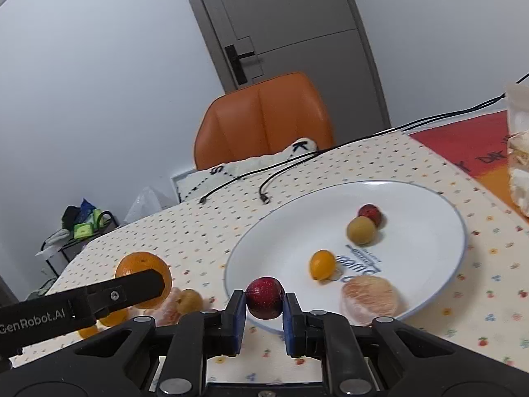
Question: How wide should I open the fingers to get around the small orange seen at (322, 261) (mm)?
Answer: Roughly 22mm

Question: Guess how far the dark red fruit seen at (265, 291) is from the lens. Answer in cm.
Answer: Roughly 13.3cm

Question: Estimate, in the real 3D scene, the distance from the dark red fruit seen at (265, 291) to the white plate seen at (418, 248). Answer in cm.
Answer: Roughly 16.9cm

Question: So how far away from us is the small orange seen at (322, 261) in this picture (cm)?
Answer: Roughly 25.3cm

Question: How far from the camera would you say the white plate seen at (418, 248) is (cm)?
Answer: Roughly 24.0cm

